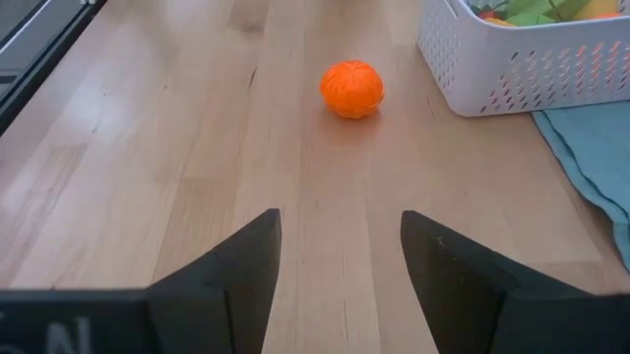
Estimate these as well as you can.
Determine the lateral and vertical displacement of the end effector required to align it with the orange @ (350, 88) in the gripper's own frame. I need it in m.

right: 0.018, up: 0.031

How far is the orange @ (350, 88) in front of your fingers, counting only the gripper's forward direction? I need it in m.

0.167

